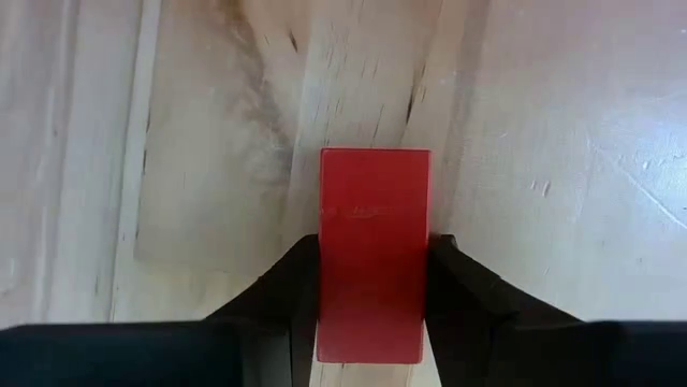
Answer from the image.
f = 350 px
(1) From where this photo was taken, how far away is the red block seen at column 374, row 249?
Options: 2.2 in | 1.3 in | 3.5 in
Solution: 3.5 in
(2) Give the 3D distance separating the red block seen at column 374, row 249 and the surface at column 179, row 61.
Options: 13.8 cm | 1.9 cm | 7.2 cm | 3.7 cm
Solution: 7.2 cm
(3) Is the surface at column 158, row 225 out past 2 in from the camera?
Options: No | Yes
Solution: Yes
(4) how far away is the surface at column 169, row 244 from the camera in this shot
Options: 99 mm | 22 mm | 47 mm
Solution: 99 mm
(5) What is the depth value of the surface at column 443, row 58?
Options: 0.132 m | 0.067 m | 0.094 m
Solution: 0.094 m
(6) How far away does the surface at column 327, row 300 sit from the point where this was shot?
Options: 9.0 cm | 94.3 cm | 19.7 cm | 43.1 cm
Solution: 9.0 cm
